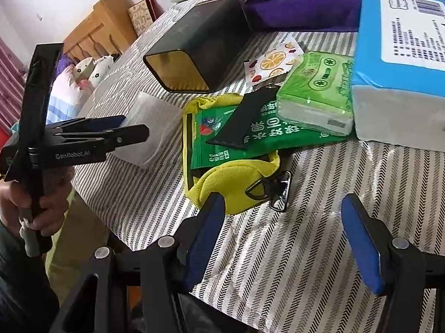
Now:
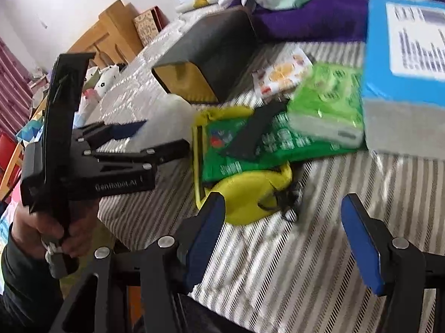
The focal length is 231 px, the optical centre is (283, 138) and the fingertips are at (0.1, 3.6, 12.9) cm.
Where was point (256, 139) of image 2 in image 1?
[245, 127]
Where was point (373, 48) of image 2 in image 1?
[365, 36]
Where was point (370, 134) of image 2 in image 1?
[360, 122]
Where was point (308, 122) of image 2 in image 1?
[298, 110]
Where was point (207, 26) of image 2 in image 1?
[200, 15]
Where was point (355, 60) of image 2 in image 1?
[347, 49]
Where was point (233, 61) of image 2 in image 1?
[225, 50]
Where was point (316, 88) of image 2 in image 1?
[307, 76]
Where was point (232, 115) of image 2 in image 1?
[222, 103]
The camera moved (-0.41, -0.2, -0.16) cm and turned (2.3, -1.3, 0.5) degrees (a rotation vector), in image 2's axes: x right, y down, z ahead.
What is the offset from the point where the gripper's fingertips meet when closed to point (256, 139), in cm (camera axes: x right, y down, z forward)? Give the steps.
In image 1: (245, 127)
Lens distortion: small
Corrected for the turn = (245, 127) rotated by (-2.3, 1.3, -0.5) degrees = (250, 137)
Shift in x = 250 − 256 = -6 px, too small to triangulate
Depth by eye ≈ 15.9 cm
Right of the camera = (x − centre x) × depth / focal length = (256 − 283) × 15.9 / 231 = -1.9 cm
Down from the camera = (y − centre y) × depth / focal length = (139 − 138) × 15.9 / 231 = 0.1 cm
From the fingertips = (right, down, depth) − fingertips = (-1.9, 0.1, 15.9) − (0.1, 3.6, 12.9) = (-2.0, -3.5, 3.0) cm
Is that point where the fingertips would close? no
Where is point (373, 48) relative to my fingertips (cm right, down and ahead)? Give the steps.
In image 1: (365, 36)
Lens distortion: too large to triangulate
Depth by eye ≈ 14.3 cm
Right of the camera ≈ 6.3 cm
Down from the camera ≈ -6.3 cm
From the fingertips = (right, down, depth) − fingertips = (6.3, -6.3, 14.3) − (0.1, 3.6, 12.9) = (6.2, -9.9, 1.4) cm
Is that point where the fingertips would close? no
